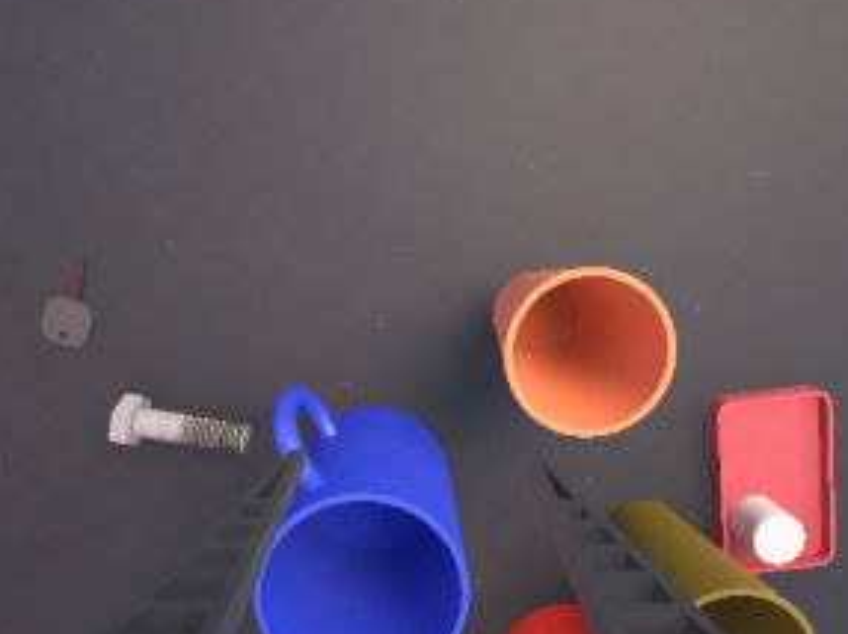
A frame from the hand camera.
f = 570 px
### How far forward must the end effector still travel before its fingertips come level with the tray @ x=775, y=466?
I'd say 6.4 inches.

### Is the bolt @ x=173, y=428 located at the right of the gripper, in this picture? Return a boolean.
False

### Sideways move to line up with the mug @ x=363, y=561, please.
It's 1.1 inches left.

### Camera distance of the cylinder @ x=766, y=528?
The cylinder @ x=766, y=528 sits about 12.4 inches away.

